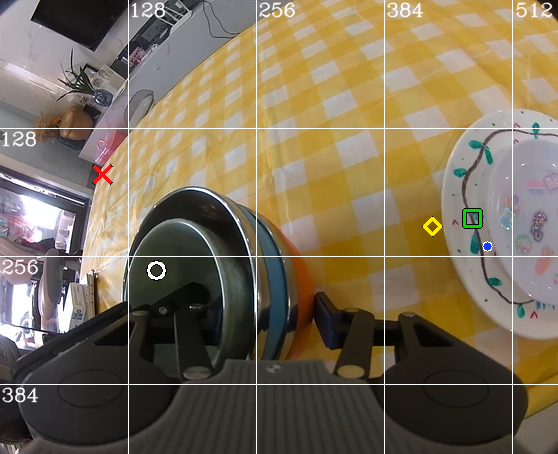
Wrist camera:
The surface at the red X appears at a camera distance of 648 millimetres.
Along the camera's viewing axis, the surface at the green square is 120 millimetres out.
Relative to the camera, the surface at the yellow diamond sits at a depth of 152 millimetres.
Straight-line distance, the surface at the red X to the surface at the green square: 844 millimetres.
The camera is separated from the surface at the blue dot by 112 millimetres.
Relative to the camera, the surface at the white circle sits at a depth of 153 millimetres.
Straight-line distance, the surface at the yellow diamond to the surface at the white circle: 183 millimetres.
